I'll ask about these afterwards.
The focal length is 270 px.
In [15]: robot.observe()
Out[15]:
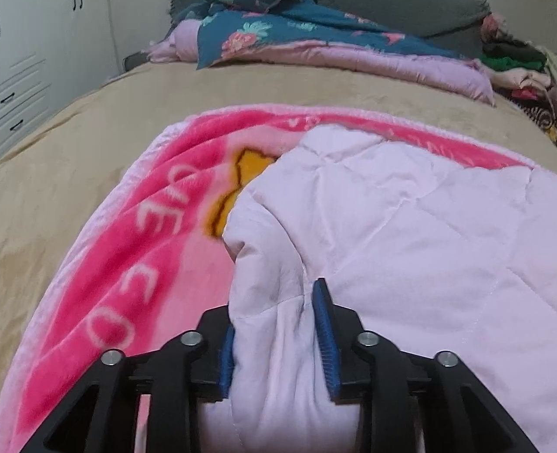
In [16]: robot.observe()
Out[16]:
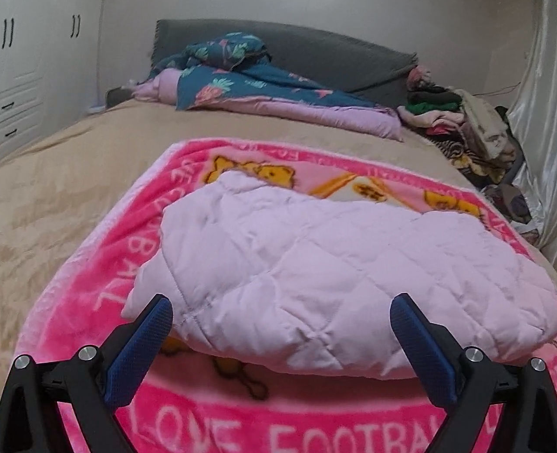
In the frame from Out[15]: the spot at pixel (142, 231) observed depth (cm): 24.1
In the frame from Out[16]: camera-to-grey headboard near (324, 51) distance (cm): 177.0
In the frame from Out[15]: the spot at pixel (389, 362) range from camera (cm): 6.7
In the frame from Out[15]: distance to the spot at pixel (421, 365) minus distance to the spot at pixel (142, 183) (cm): -22.5
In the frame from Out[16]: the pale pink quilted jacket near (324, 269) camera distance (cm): 24.5
